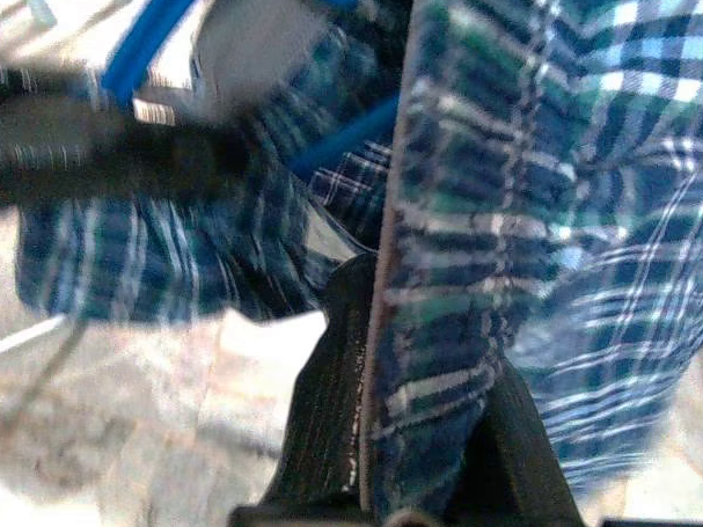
depth reading for the surface at (137, 431)	31.4 inches.
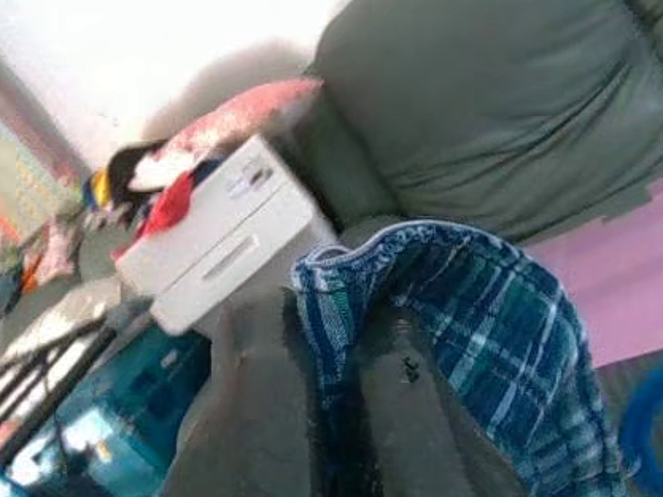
depth reading for the surface at (123, 316)	29.4 inches.
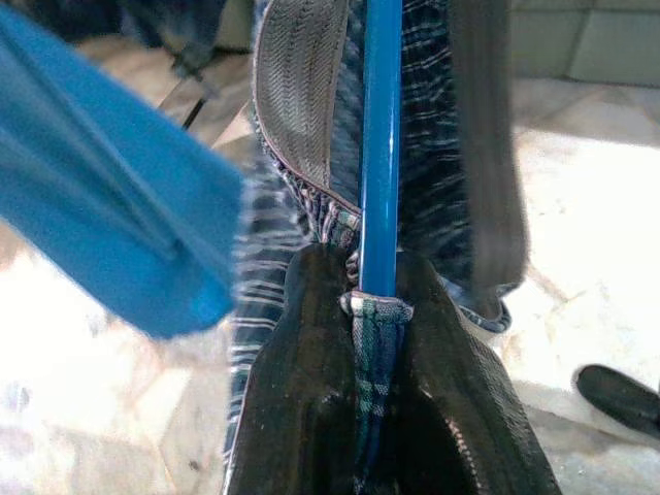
depth reading for the surface at (261, 369)	2.4 inches.
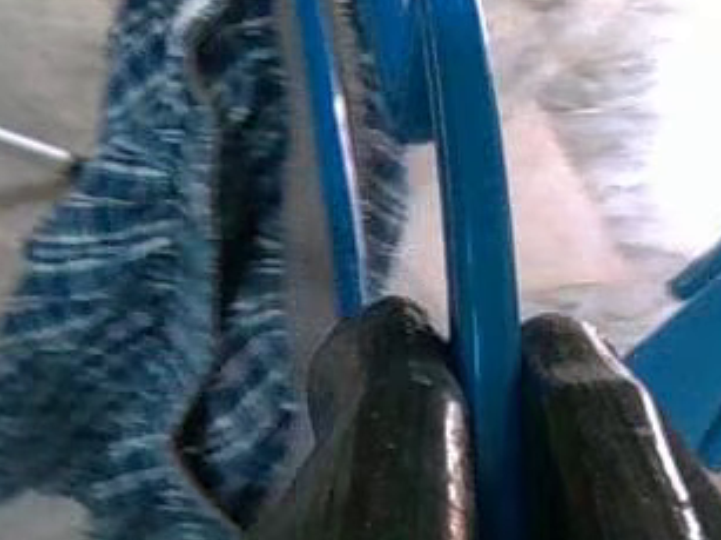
depth reading for the surface at (614, 1)	60.8 inches.
